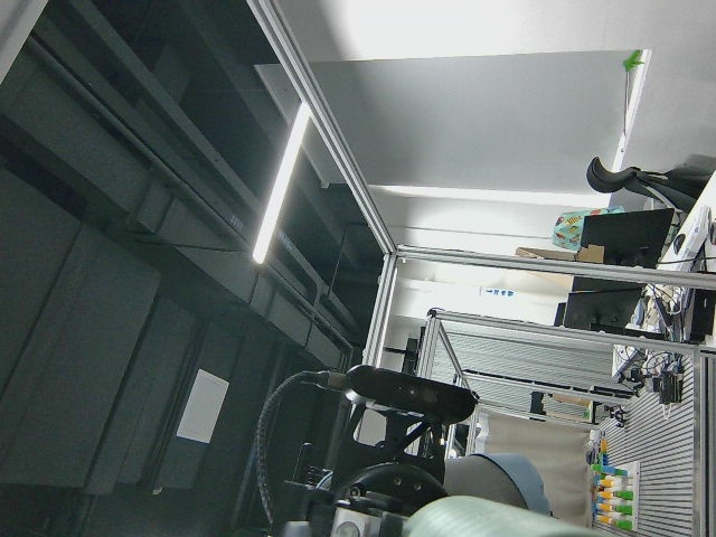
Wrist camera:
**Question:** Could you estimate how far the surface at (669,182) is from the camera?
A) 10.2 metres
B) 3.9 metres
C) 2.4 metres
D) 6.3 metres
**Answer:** C

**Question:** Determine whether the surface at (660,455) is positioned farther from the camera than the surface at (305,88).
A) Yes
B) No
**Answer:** A

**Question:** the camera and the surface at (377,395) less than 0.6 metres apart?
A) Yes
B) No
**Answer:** A

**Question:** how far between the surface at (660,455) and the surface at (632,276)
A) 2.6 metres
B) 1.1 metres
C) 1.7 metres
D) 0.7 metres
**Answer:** B

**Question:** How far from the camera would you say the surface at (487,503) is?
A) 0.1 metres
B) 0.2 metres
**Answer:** B

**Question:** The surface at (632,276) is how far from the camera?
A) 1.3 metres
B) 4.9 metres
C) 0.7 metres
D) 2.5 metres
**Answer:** A

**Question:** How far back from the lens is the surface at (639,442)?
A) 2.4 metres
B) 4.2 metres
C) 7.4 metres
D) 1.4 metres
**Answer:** A

